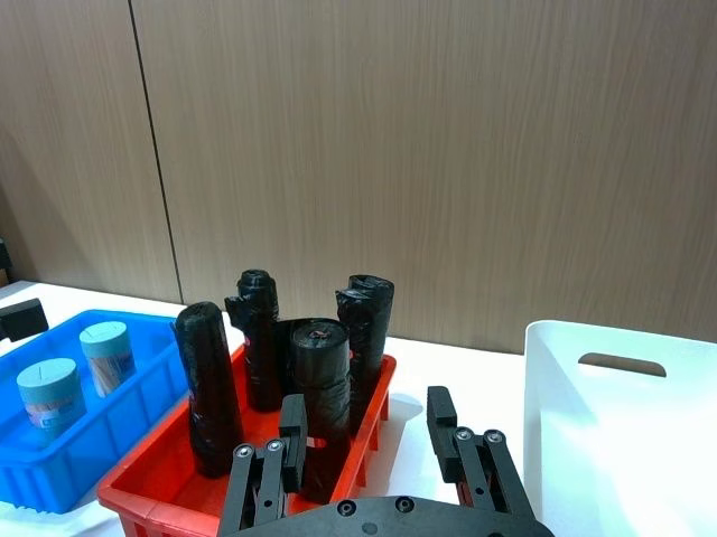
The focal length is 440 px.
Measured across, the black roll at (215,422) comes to 37 millimetres.
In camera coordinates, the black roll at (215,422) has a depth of 388 millimetres.
